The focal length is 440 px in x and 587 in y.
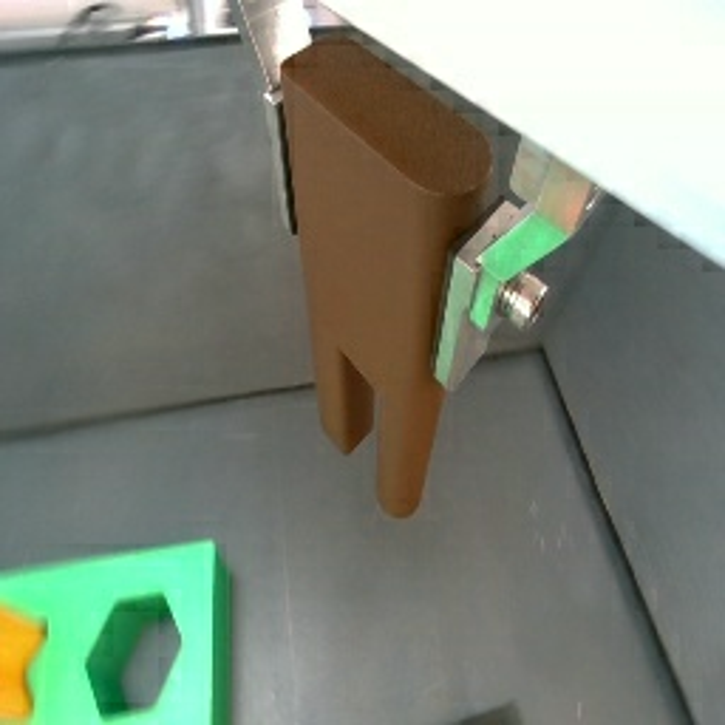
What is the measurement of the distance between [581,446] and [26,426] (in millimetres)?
457

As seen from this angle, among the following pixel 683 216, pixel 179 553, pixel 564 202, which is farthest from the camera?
pixel 179 553

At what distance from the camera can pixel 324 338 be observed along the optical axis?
0.180 metres

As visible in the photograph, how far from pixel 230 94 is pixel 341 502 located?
253 mm

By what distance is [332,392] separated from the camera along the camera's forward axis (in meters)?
0.200

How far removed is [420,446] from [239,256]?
0.238 m

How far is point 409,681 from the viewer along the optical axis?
0.295m

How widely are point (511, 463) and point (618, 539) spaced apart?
87 mm

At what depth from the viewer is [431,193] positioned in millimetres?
100

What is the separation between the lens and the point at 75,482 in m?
0.349

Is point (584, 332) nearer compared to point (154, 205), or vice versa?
point (154, 205)

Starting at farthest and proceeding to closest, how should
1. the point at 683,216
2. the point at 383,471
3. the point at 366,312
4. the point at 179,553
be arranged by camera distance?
1. the point at 179,553
2. the point at 383,471
3. the point at 366,312
4. the point at 683,216

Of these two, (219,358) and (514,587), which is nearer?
(514,587)

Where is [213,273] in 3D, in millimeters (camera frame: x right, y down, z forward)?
(-114, -54, 359)

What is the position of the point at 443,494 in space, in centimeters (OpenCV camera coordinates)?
(7.2, 7.9, 35.5)

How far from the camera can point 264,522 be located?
1.115ft

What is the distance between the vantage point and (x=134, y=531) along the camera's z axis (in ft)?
1.095

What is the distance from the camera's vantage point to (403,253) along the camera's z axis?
116mm

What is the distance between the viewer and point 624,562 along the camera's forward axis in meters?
0.334

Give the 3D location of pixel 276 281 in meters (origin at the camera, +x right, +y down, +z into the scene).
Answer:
(-0.065, -0.050, 0.368)

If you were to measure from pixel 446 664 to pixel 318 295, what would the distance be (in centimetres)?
23.2

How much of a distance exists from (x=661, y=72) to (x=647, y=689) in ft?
1.129

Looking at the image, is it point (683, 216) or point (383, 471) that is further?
point (383, 471)
